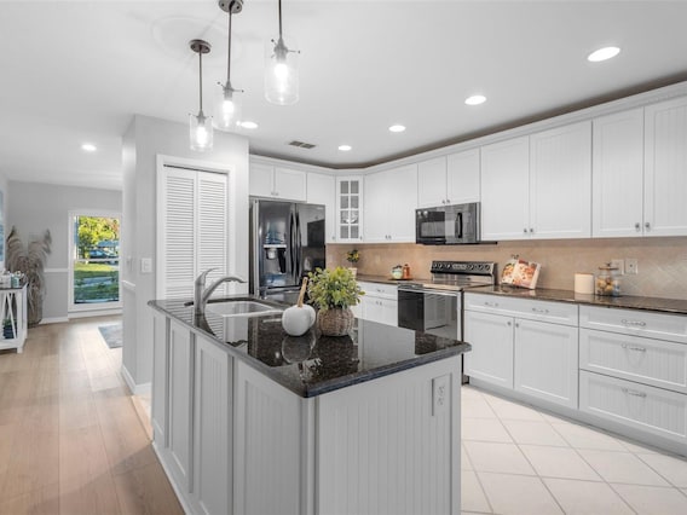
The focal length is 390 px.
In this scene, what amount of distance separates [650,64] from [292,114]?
2.50 meters

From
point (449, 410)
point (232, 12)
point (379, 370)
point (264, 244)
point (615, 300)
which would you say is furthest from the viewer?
point (264, 244)

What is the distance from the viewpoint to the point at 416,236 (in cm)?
441

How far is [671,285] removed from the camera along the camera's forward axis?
9.49 ft

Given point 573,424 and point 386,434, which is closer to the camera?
point 386,434

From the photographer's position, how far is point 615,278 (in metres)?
3.08

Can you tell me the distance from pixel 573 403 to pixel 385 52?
2715mm

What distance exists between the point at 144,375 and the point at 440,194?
10.9 ft

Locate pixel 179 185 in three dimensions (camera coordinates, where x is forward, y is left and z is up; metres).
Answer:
(3.55, 1.49, 0.65)

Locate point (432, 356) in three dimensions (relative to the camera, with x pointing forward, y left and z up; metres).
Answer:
(1.33, -0.30, -0.33)

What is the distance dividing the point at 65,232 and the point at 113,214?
82cm

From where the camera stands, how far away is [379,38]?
85.5 inches

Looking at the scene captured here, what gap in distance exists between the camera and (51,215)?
267 inches

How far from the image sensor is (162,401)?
2.31 m

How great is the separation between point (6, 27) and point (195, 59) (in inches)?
36.9

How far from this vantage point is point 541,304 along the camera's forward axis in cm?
303

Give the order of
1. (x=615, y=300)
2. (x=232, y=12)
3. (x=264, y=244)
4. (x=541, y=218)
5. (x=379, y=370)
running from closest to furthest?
1. (x=379, y=370)
2. (x=232, y=12)
3. (x=615, y=300)
4. (x=541, y=218)
5. (x=264, y=244)

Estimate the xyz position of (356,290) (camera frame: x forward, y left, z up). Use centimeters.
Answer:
(160, -5, -13)

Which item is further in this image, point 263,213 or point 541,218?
point 263,213

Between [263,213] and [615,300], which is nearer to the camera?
[615,300]

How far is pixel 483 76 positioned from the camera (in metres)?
2.66

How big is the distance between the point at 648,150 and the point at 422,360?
2.58 metres

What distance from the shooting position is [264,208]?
4130 millimetres
